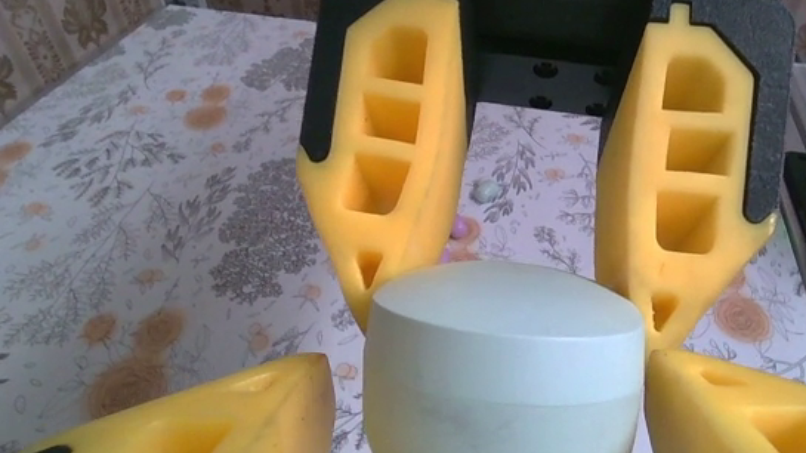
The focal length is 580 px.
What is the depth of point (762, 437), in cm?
6.3
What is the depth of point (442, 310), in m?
0.073
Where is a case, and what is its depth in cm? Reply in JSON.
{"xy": [502, 401], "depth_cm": 6.5}
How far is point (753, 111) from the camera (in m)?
0.099
